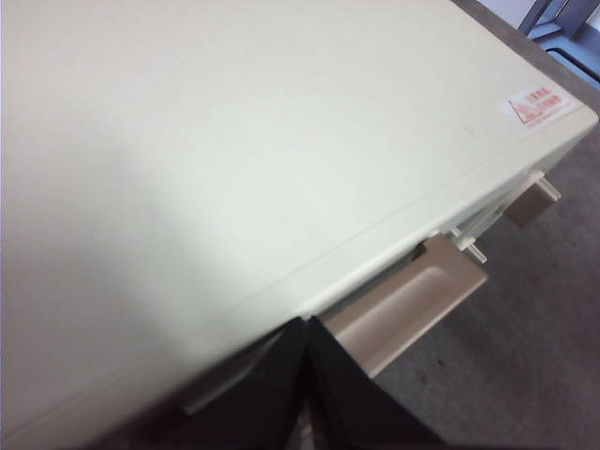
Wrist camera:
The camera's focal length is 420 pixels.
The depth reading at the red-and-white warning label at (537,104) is 21.1 centimeters.
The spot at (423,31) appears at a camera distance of 22.6 centimeters.
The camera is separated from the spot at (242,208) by 13.8 centimeters.
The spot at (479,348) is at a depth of 37.6 centimeters.
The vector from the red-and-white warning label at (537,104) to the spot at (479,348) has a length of 23.9 centimeters.
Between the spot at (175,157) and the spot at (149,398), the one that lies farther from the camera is the spot at (175,157).
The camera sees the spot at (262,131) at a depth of 15.9 centimeters.
